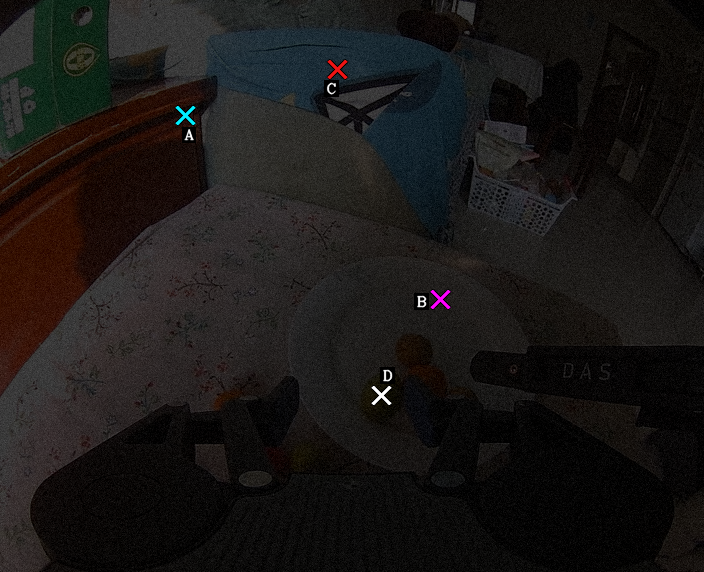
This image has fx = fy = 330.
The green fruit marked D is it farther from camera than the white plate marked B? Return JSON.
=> {"estimate": false}
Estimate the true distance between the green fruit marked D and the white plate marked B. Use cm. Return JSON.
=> {"estimate_cm": 13.2}
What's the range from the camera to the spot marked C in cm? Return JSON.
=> {"estimate_cm": 27.7}
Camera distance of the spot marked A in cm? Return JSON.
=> {"estimate_cm": 31.7}
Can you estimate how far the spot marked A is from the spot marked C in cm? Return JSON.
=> {"estimate_cm": 19.5}
